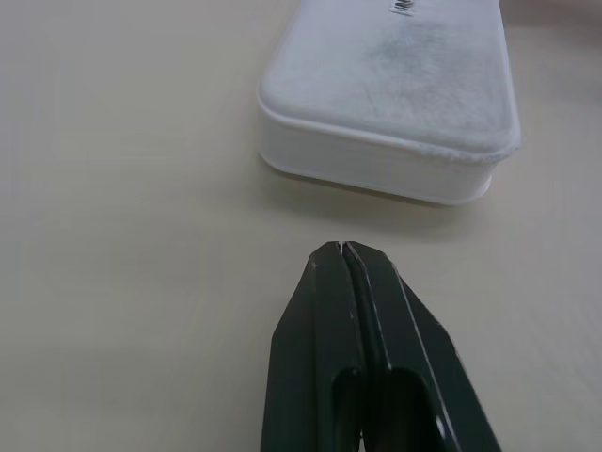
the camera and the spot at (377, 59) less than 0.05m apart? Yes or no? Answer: No.
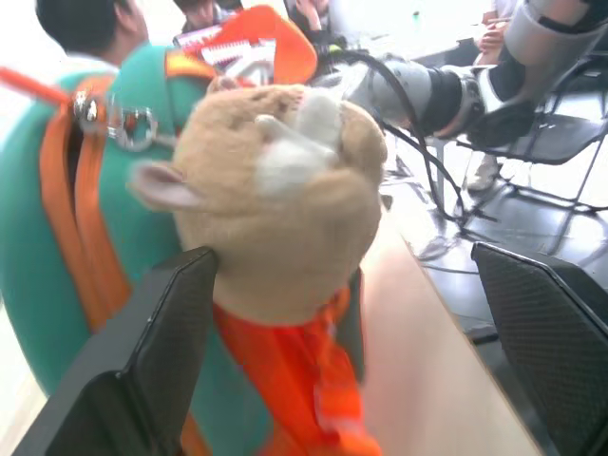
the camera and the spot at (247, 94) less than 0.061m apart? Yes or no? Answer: No.
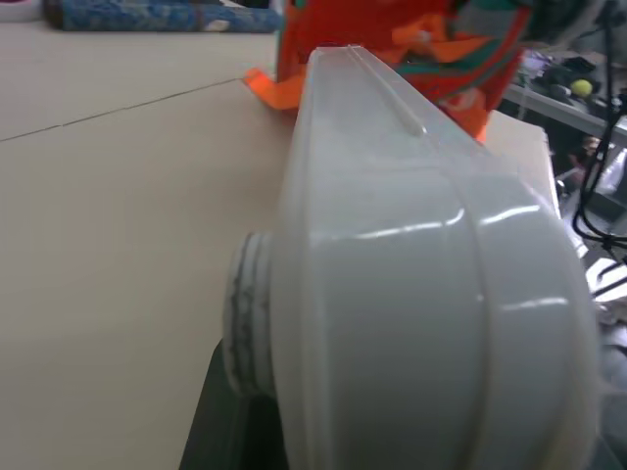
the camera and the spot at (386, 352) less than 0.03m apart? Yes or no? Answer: No.
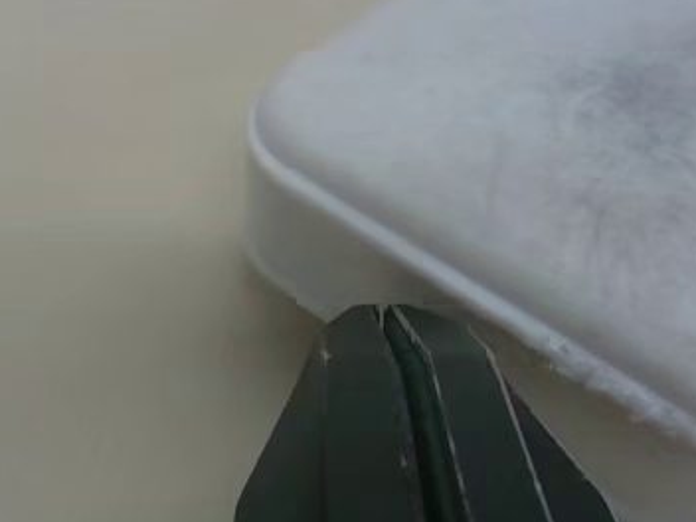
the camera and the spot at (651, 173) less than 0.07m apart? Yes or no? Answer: No.
